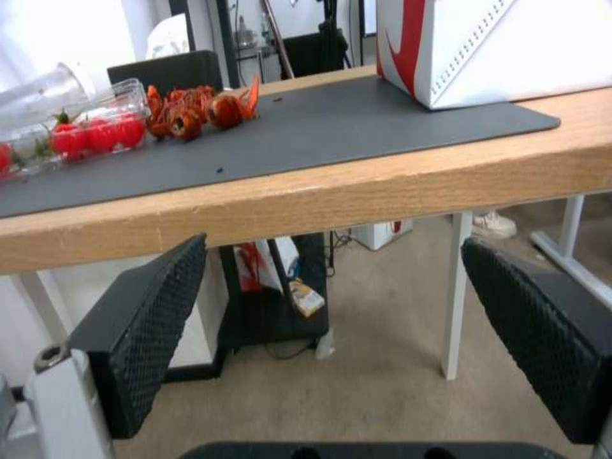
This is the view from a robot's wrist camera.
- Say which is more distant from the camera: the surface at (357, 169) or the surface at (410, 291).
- The surface at (410, 291).
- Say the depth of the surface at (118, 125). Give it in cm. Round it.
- 34 cm.
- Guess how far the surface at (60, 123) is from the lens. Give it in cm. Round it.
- 34 cm.
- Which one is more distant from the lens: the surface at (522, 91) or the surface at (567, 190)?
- The surface at (522, 91).
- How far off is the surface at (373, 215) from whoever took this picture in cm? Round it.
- 19 cm.
